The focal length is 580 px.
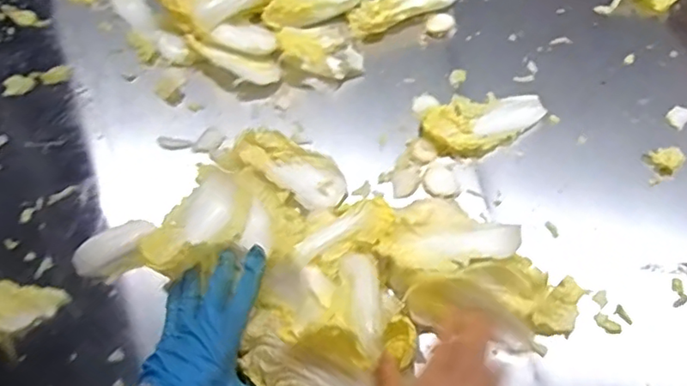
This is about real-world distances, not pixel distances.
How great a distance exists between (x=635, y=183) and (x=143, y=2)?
612mm

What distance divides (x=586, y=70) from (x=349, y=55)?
0.273 metres

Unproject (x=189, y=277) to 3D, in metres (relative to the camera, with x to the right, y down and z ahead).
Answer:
(-0.140, 0.077, 0.536)

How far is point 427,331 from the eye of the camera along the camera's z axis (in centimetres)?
51.7

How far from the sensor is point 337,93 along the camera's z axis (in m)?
0.659

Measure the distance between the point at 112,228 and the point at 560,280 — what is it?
0.429 m

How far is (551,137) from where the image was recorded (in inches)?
24.19

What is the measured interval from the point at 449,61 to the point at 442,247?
0.244m

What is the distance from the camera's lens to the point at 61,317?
545mm

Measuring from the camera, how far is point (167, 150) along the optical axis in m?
0.624

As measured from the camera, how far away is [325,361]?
0.480 meters

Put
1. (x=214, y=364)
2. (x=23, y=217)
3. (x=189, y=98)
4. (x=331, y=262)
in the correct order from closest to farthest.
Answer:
(x=214, y=364) < (x=331, y=262) < (x=23, y=217) < (x=189, y=98)

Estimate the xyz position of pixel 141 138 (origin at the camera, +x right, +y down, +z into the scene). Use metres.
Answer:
(-0.215, -0.058, 0.630)

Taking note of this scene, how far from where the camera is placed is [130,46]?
70.0 centimetres

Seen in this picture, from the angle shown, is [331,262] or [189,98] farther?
[189,98]

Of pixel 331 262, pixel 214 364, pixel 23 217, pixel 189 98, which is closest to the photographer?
pixel 214 364

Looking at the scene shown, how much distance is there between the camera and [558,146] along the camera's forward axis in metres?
0.610

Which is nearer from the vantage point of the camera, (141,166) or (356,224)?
(356,224)

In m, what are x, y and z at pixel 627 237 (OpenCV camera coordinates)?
(0.279, 0.043, 0.560)

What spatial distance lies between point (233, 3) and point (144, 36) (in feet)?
0.372

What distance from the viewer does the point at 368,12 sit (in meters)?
0.702

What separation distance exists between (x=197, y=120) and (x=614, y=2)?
518mm

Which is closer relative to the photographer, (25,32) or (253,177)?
(253,177)
